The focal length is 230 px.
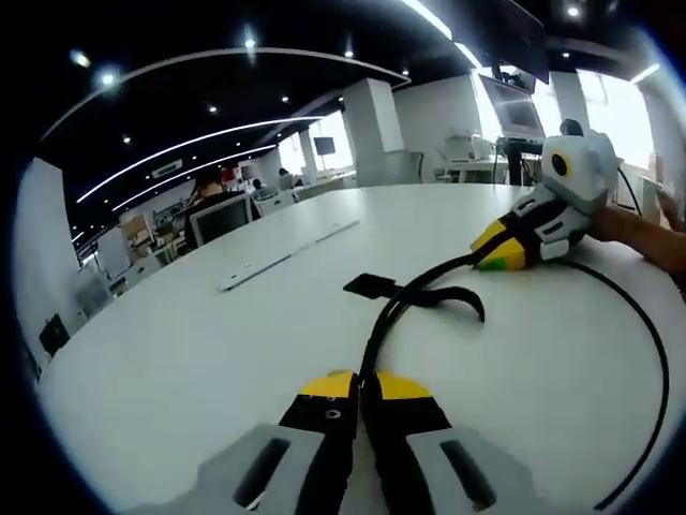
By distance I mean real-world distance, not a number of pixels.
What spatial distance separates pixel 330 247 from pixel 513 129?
72.3 cm

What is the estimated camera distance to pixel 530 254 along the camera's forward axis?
17.5cm

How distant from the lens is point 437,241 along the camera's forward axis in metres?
0.29

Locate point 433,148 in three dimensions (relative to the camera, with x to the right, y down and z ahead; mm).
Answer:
(1552, -2451, 4190)

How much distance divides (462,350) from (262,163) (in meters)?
6.93

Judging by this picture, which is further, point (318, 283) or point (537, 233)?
point (318, 283)

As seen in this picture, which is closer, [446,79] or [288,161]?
[446,79]

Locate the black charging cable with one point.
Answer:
(666, 380)

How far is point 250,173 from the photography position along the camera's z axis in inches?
196.68

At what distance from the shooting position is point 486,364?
11.4 centimetres

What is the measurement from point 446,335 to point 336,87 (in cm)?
511.0

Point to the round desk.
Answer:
[162,354]

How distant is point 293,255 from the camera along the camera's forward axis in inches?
13.94

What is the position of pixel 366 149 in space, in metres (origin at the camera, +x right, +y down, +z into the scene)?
(0.110, -2.228, 4.022)

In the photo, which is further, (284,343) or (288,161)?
(288,161)

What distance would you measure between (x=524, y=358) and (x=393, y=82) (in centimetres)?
535.6

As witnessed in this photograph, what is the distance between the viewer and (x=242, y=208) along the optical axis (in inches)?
51.39

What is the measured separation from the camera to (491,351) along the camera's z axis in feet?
0.40

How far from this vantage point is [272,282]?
27.9cm
